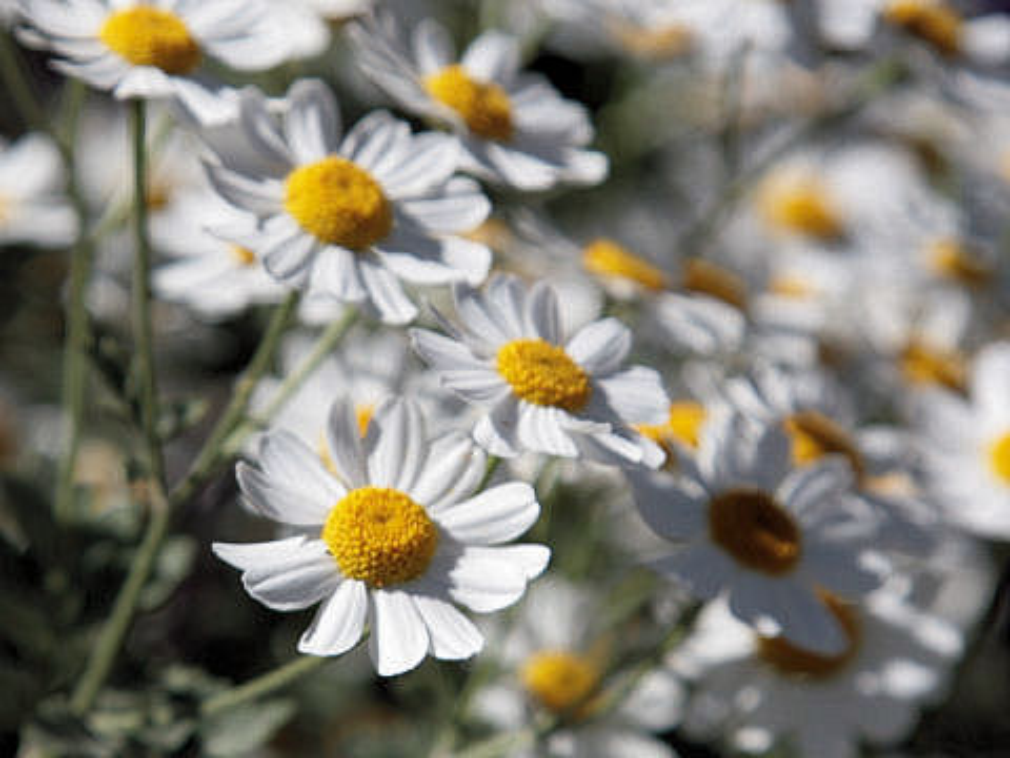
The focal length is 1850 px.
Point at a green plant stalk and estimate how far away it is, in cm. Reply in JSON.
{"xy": [72, 318], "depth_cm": 22.1}
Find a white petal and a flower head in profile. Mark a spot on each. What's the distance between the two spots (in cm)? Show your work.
White petal: pixel (493, 514), depth ≈ 19.6 cm
Flower head in profile: pixel (384, 540), depth ≈ 19.3 cm
Gap across the image ≈ 1.2 cm
Depth gap = 19.6 − 19.3 = 0.3 cm
Straight-line distance = √(gap across the image² + depth gap²) = √(1.2² + 0.3²) = 1.2 cm
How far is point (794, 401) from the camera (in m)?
0.242
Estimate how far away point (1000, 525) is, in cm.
25.6
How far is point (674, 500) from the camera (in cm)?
21.3
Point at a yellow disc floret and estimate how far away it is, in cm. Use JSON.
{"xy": [379, 535], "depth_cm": 19.3}
